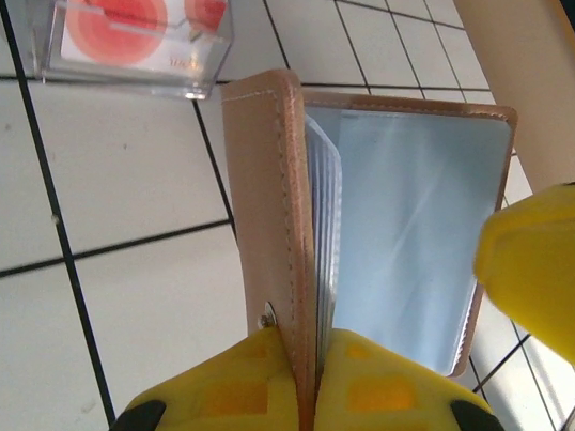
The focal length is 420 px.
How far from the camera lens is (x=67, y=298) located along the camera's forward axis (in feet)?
0.68

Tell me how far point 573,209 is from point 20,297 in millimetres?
216

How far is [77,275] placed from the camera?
0.21 meters

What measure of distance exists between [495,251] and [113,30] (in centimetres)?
22.6

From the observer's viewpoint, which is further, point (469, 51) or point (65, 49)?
point (469, 51)

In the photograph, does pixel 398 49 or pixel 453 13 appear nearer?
pixel 398 49

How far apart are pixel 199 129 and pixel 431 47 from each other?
1.245 feet

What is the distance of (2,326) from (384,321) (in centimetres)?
16.6

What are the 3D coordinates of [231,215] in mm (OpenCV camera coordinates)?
(-37, 0, 277)

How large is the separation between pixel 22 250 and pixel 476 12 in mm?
701

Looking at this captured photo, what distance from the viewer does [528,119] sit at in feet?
2.04

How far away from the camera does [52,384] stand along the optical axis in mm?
194

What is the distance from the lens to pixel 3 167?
205mm

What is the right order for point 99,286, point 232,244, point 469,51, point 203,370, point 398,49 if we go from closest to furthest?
point 203,370 → point 99,286 → point 232,244 → point 398,49 → point 469,51

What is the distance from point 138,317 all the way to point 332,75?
272mm

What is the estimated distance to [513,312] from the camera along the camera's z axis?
81 millimetres

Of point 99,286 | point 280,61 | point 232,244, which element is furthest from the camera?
point 280,61

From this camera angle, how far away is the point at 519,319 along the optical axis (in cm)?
8.0

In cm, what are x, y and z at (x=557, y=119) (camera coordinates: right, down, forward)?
(38.9, -13.9, 59.7)

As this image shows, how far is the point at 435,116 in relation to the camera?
0.13m

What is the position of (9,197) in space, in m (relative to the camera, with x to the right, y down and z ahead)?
(-0.135, -0.009, 0.203)

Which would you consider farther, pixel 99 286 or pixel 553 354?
pixel 553 354

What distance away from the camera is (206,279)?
25.4 cm
